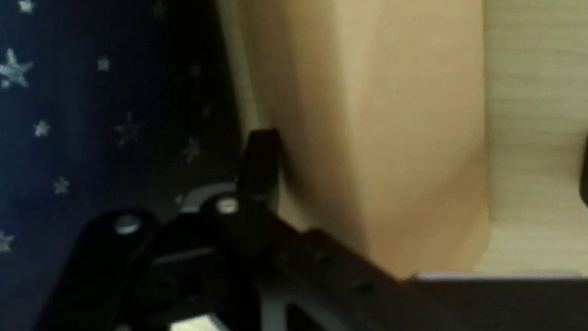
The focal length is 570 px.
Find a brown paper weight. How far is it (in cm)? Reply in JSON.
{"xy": [371, 11], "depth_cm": 11.9}
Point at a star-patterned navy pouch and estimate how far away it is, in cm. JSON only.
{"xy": [10, 49], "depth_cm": 12.2}
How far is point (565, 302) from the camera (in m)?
0.091
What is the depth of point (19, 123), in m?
0.125
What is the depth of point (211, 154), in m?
0.182
